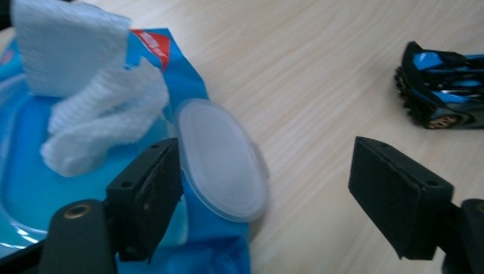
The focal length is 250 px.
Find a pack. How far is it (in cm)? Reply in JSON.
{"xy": [22, 171], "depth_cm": 9.6}
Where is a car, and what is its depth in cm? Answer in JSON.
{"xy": [443, 86], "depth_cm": 19.0}
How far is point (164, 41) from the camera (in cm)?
16.7
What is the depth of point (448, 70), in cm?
19.7
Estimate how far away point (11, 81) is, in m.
0.11
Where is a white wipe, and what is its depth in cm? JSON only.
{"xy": [86, 90], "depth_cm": 10.2}
